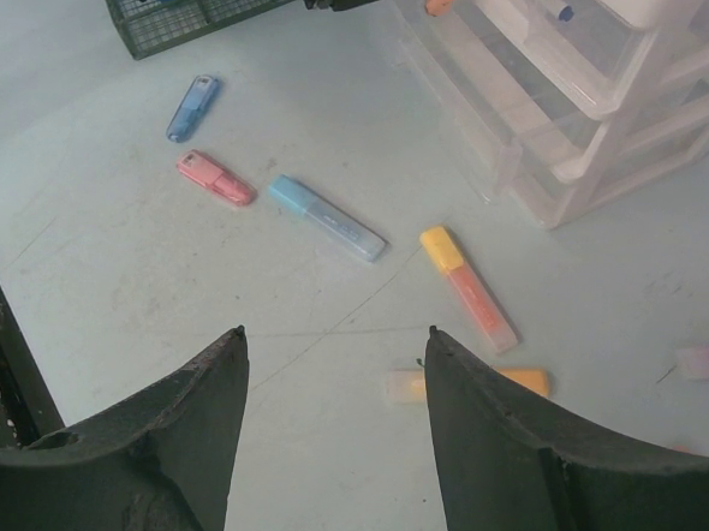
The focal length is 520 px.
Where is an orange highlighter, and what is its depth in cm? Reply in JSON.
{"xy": [444, 252], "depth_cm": 42.0}
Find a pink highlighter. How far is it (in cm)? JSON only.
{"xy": [196, 165], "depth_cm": 48.9}
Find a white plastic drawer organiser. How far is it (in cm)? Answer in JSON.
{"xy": [593, 87], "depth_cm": 32.1}
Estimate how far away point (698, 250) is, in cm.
41.8
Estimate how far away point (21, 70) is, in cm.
59.2
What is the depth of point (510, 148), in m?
0.352
